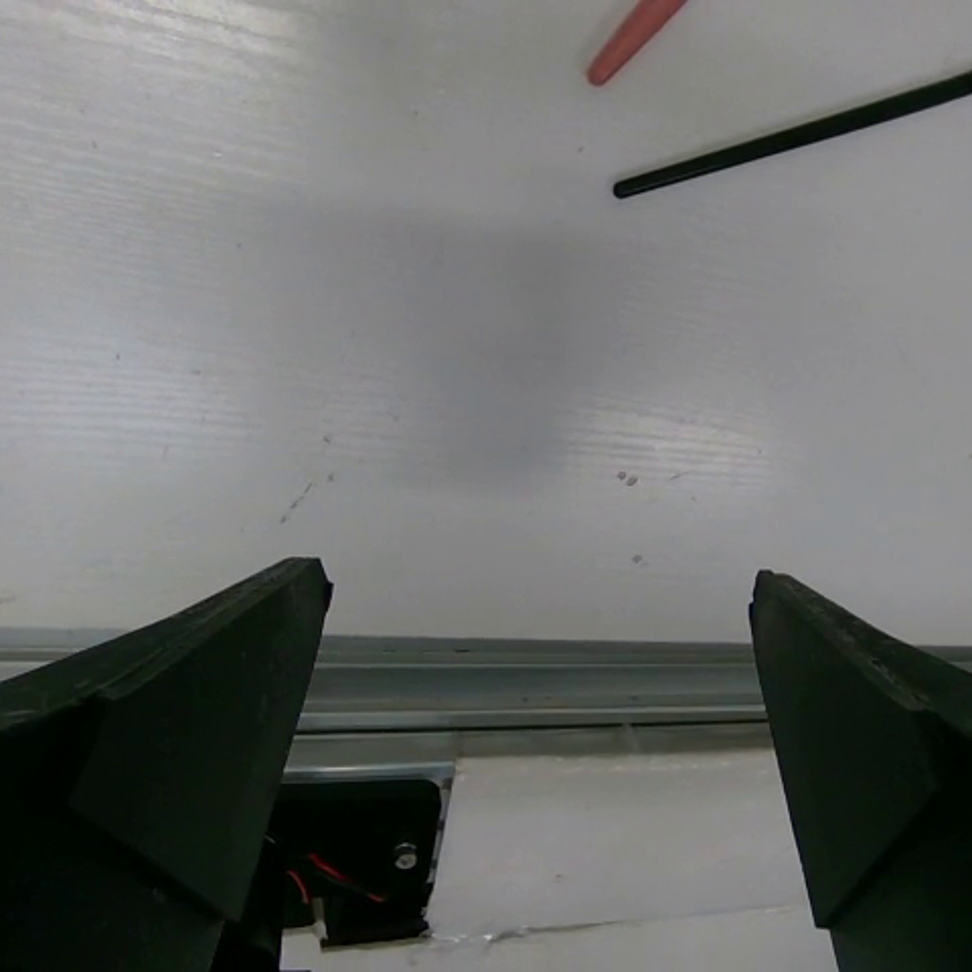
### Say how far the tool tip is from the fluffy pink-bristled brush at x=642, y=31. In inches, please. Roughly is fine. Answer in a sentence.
The gap between the jaw tips and the fluffy pink-bristled brush at x=642, y=31 is about 7 in.

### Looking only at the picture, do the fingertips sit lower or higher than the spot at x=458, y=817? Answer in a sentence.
In the picture, the fingertips appear higher than the spot at x=458, y=817.

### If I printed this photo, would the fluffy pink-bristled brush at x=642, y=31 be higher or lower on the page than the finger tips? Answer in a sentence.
The fluffy pink-bristled brush at x=642, y=31 is higher in the photo.

